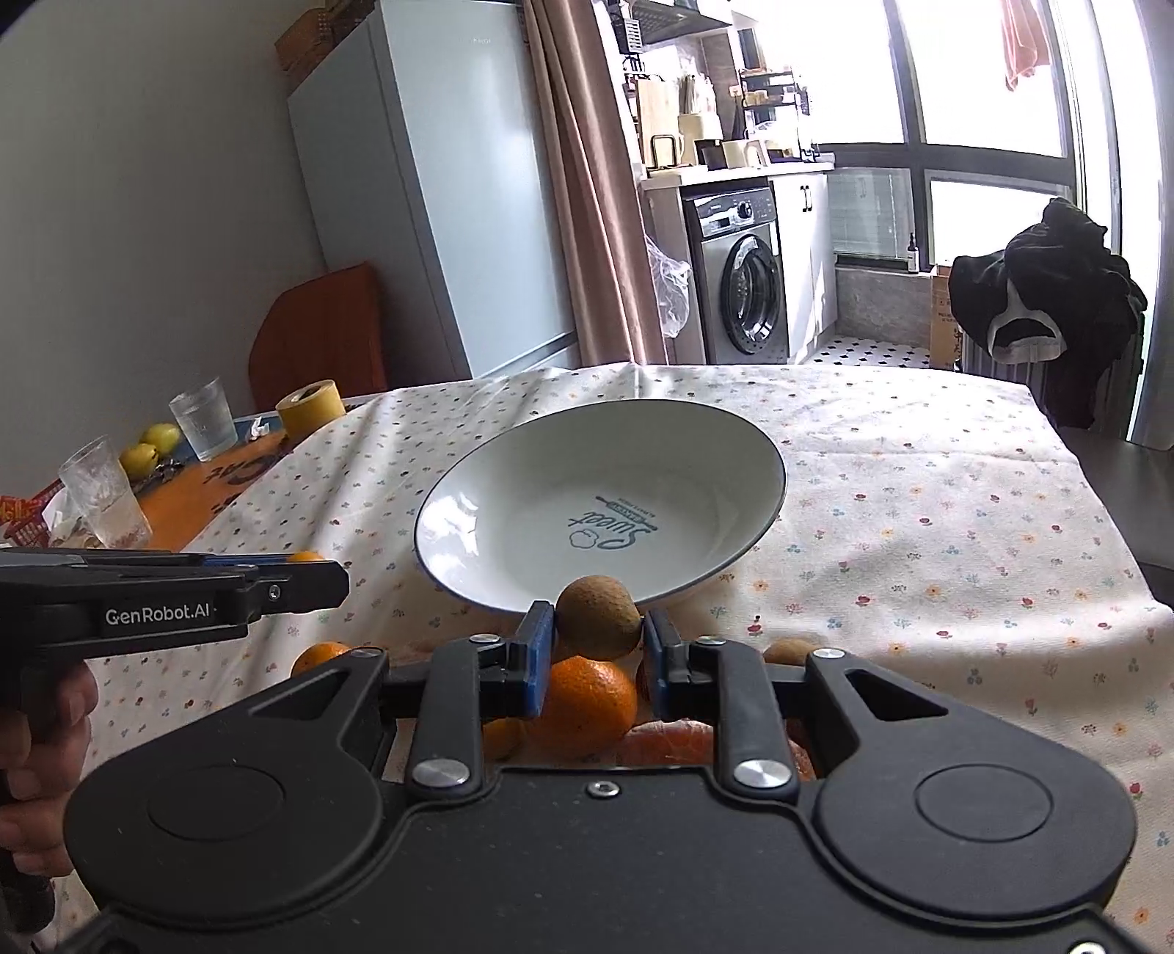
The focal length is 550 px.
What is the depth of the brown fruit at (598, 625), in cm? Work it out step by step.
Physical span ≈ 2.1 cm
Edge pixels: (598, 575), (598, 659)
Span in the image = 659 - 575 = 84 px
Distance from the camera = focal length × physical span / span in the image = 550 × 2.1 / 84 = 13.8 cm
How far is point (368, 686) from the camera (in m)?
0.08
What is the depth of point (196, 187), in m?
0.90
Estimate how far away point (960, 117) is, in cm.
163.0
